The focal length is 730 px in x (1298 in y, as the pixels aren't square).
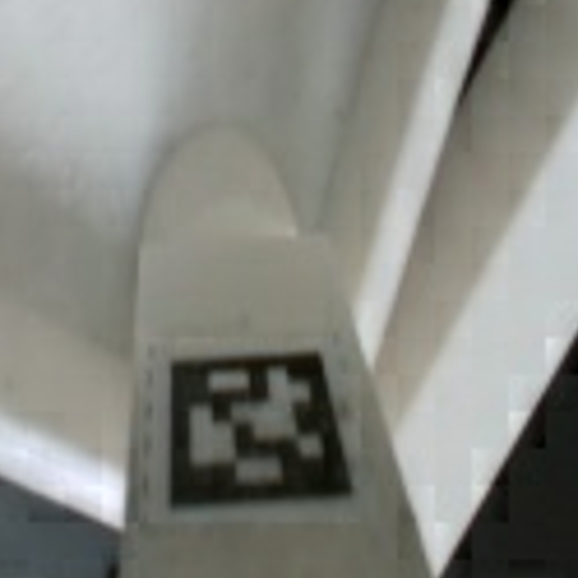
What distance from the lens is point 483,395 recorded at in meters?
0.144

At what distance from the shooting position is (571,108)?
0.445 feet

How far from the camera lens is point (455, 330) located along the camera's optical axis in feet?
0.461

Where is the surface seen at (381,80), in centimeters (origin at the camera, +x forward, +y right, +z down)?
(14.2, 1.8, -2.3)

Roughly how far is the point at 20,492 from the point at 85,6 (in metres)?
0.065

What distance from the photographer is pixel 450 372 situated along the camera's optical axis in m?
0.142

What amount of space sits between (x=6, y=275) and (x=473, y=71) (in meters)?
0.101

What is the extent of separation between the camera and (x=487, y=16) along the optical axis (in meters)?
0.158

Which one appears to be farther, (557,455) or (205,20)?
(557,455)

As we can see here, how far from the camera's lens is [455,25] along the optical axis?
0.125 metres

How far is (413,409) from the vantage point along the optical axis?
0.468 ft

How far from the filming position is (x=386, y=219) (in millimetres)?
131

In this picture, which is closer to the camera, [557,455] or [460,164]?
[460,164]

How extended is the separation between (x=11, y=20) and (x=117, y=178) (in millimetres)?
27

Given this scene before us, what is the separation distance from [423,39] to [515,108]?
0.088 ft

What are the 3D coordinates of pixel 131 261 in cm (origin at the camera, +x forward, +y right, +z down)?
(15.1, -3.3, -0.3)

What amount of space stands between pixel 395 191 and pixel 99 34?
59 mm

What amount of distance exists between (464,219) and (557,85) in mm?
21

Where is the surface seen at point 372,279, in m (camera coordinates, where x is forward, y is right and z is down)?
(0.133, 0.015, -0.001)

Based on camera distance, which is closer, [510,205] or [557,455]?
[510,205]

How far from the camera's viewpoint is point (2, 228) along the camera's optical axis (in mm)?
143
